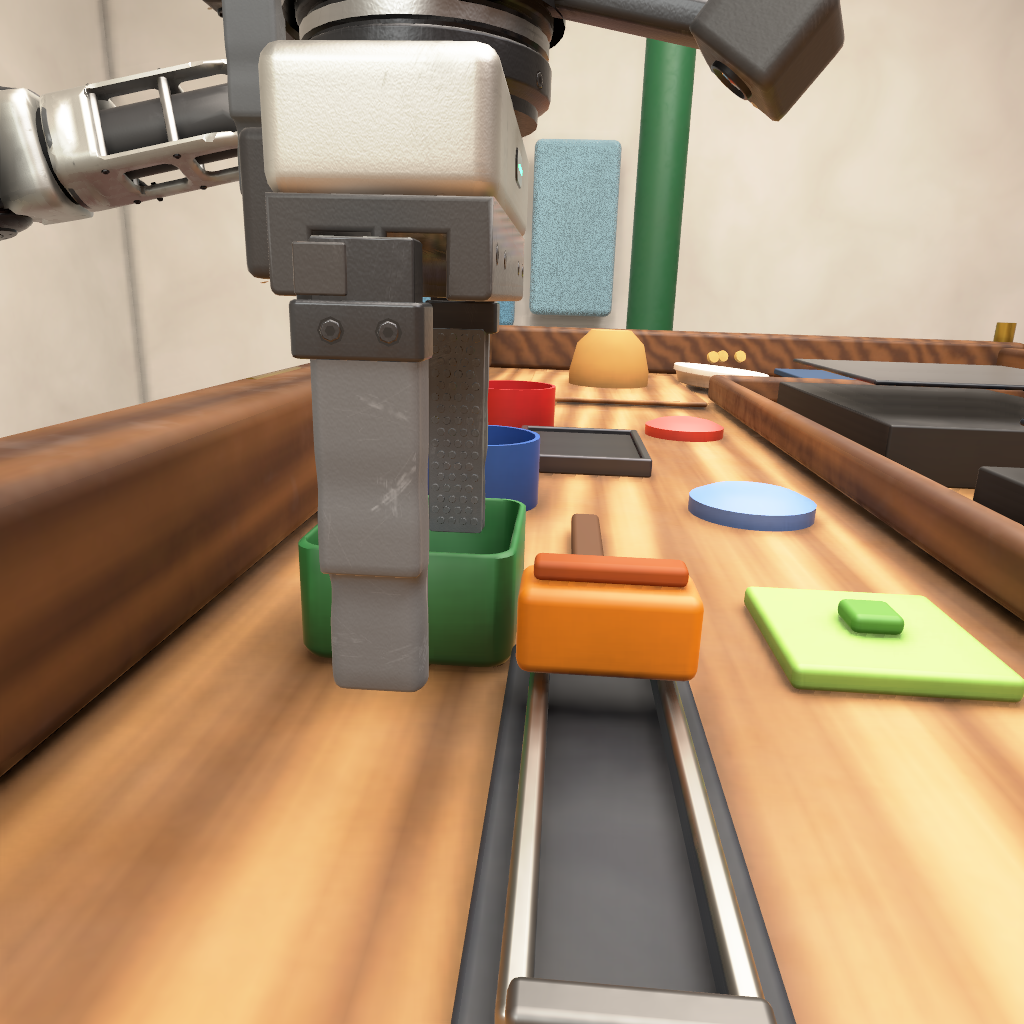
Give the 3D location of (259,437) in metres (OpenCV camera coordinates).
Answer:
(-0.121, -0.036, 0.359)

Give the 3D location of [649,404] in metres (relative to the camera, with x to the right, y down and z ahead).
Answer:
(0.179, -0.140, 0.976)

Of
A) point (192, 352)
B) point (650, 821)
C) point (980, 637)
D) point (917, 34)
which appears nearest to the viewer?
point (650, 821)

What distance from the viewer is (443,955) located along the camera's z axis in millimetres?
156

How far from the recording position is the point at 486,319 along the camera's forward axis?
26.5cm

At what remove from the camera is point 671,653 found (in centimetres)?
20.9

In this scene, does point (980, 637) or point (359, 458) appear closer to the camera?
point (359, 458)

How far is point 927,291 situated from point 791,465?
232.4 centimetres

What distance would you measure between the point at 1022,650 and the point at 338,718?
272 millimetres

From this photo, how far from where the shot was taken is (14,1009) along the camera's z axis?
0.465 feet

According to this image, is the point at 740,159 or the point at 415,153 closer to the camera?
the point at 415,153

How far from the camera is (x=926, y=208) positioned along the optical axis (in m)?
2.466

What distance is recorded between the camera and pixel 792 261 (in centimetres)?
254.0

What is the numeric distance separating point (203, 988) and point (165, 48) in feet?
10.073

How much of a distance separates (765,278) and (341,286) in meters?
2.689

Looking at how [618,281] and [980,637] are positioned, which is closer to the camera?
[980,637]

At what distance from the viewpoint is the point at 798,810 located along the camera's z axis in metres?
0.204

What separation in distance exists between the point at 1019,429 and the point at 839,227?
2273 mm

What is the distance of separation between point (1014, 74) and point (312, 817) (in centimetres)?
305.7

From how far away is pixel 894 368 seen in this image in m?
0.690

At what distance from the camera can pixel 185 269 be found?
106.06 inches

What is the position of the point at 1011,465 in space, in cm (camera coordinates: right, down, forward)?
(36.1, -3.4, 54.3)

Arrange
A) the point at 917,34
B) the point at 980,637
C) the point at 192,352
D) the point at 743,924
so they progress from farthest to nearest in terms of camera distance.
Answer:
the point at 192,352 → the point at 917,34 → the point at 980,637 → the point at 743,924
